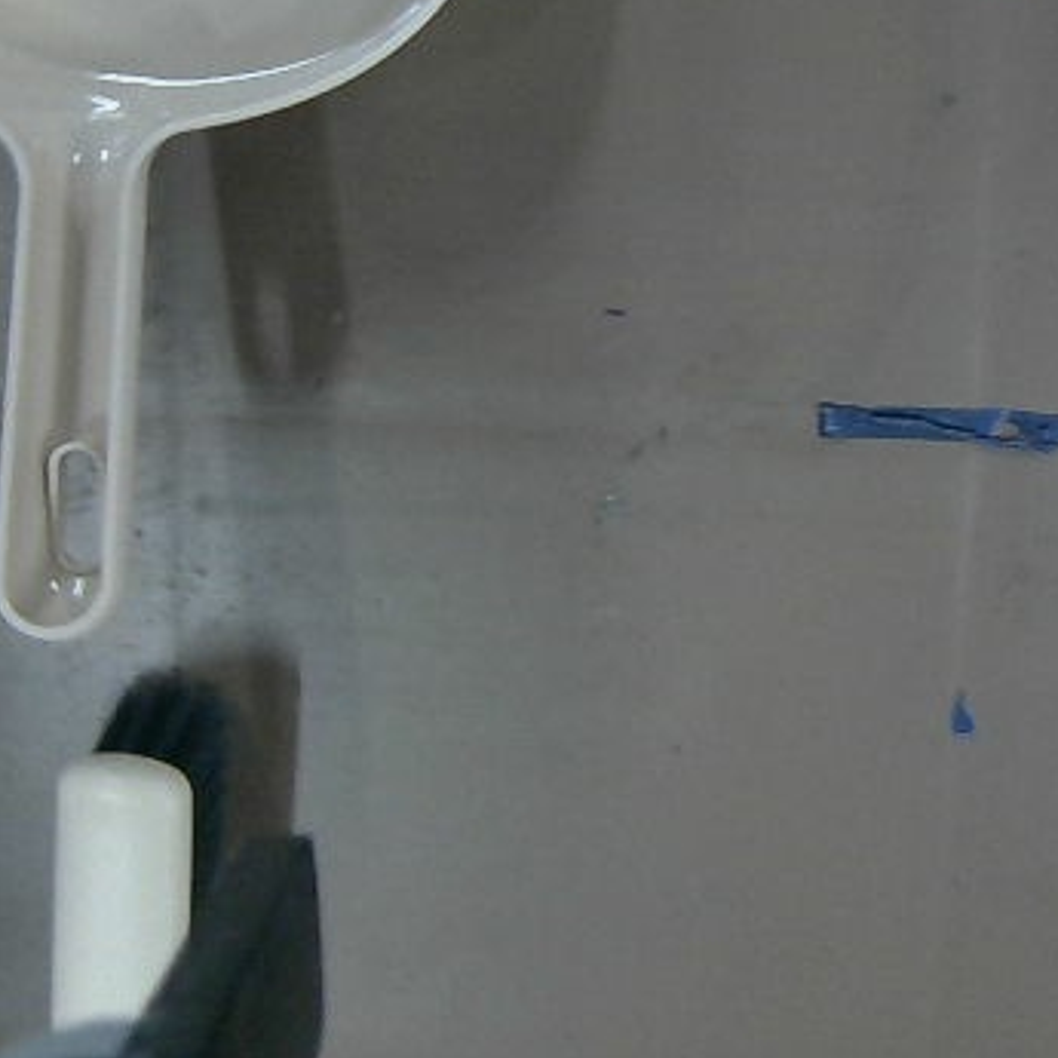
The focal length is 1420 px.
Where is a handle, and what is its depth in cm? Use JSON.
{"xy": [84, 176], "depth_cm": 36.6}
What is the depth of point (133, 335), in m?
0.359
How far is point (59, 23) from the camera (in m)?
0.419
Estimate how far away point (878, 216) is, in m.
0.431
